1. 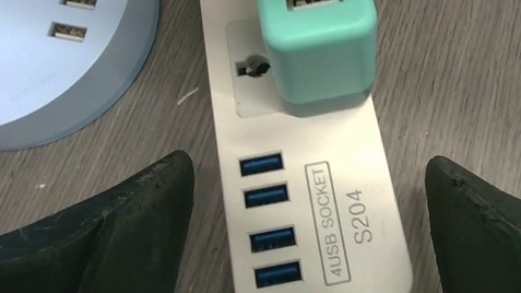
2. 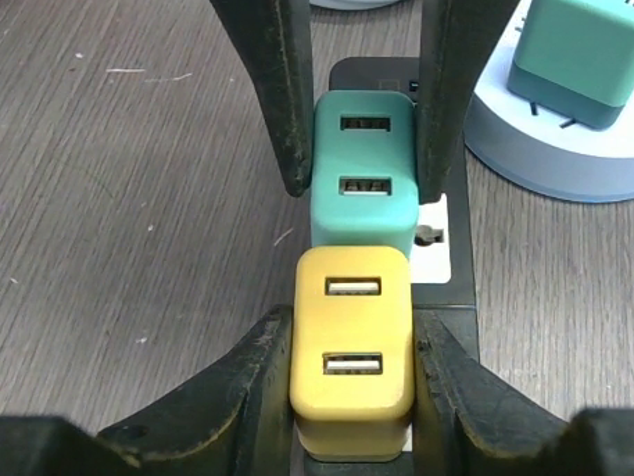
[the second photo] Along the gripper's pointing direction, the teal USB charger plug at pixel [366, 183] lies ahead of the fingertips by 2.2 cm.
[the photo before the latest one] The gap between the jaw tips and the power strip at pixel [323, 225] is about 2.3 cm.
